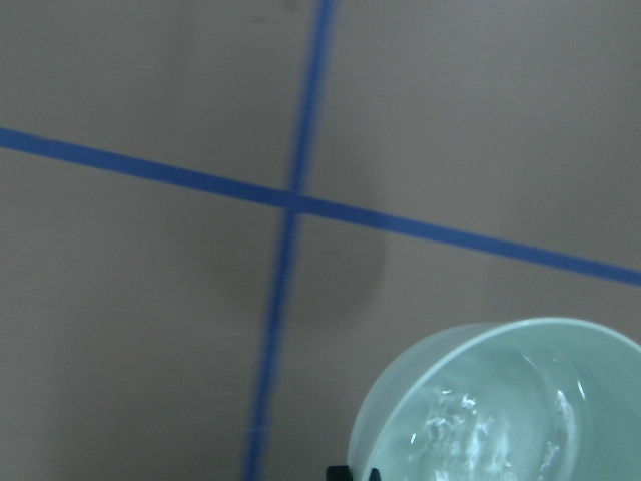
The camera sees the surface at (326,175) at a depth of 27.2 centimetres.
The Euclidean distance from the surface at (338,158) to the surface at (318,16) measures 8.1 centimetres.
Measured point to point, the surface at (326,175) and the surface at (480,31) are 12.8 centimetres apart.
The distance from the camera to the surface at (338,158) is 27.3 centimetres.
Measured from the camera, the surface at (159,345) is 26.6 centimetres away.
The camera is separated from the surface at (328,145) by 27.1 centimetres.
